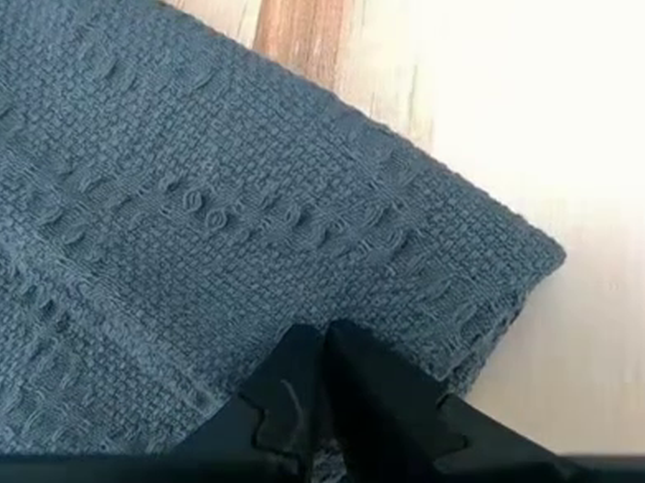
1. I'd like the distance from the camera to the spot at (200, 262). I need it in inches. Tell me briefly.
In camera coordinates, the spot at (200, 262) has a depth of 4in.
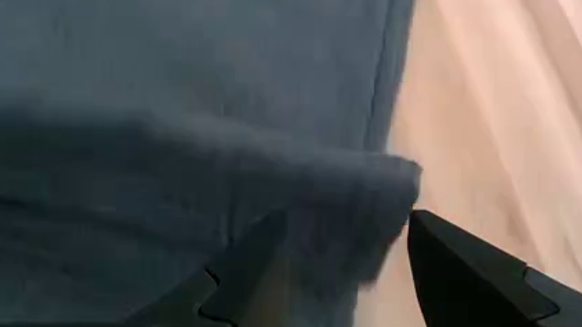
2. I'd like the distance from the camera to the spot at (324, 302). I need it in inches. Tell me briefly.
In camera coordinates, the spot at (324, 302) has a depth of 7in.
